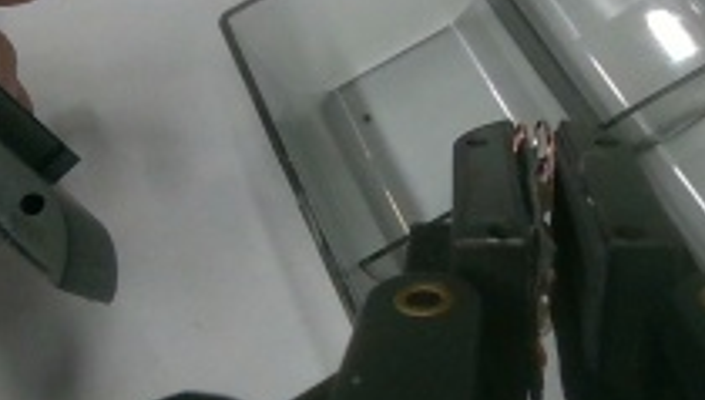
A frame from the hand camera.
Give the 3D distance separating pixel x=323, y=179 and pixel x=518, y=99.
5.4 cm
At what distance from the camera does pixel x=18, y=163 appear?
10.7 cm
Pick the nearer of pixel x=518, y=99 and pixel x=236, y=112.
Pixel x=518, y=99
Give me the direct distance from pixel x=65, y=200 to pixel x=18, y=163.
0.8 cm
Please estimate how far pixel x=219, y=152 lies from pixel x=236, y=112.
1.2 cm
